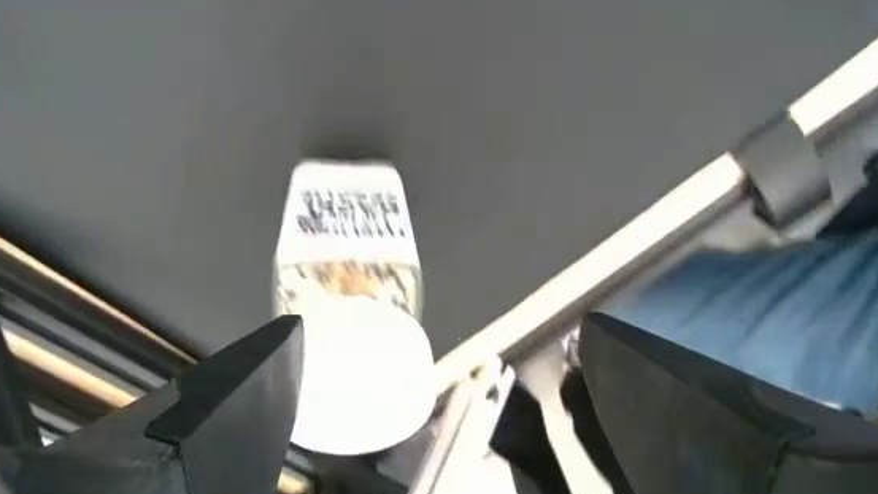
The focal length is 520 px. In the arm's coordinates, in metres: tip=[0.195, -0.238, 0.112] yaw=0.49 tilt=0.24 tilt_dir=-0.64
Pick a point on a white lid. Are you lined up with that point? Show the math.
White lid: at (354, 375)
Where the gripper would land: (384, 142)
Error right in the picture ≈ -0.017 m
Error up in the picture ≈ -0.021 m
Picture right, in the arm's axes = (cos(yaw), sin(yaw)) = (cos(0.49), sin(0.49)) = (0.882, 0.471)
Picture up, in the arm's axes = (-sin(yaw), cos(yaw)) = (-0.471, 0.882)
Move = error right × picture right + error up × picture up = -0.017 × (0.882, 0.471) + (-0.021) × (-0.471, 0.882) = (-0.005, -0.027) m
Goal = tip + move = (0.195, -0.238) + (-0.005, -0.027) = (0.190, -0.265) m
Distance to move = √((-0.005)² + (-0.027)²) = 0.027 m
Lined up (within 0.02 m)? 0.027 ≥ 0.02, so no
